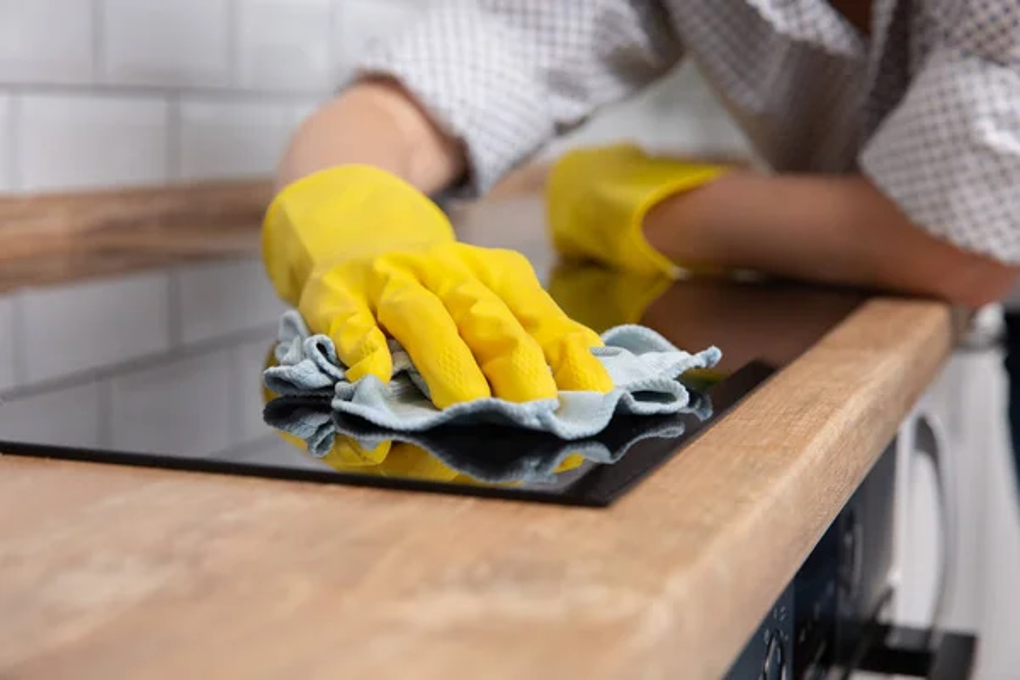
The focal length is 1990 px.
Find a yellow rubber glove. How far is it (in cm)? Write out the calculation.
Pixel: (420, 293)
Edges: (271, 211), (604, 391)
Size in pixels = √((604 - 271)² + (391 - 211)²) = 379 px
Actual size ≈ 21.9 cm
Distance from the camera = focal length · actual size / size in pixels = 1990 · 21.9 / 379 = 115.0 cm
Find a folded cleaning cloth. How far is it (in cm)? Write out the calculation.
Pixel: (561, 415)
Edges: (262, 378), (714, 364)
Size in pixels = √((714 - 262)² + (378 - 364)²) = 452 px
Actual size ≈ 25.0 cm
Distance from the camera = focal length · actual size / size in pixels = 1990 · 25.0 / 452 = 110.1 cm
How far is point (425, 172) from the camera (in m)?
1.638
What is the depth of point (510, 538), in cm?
89.9
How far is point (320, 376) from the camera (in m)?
1.114
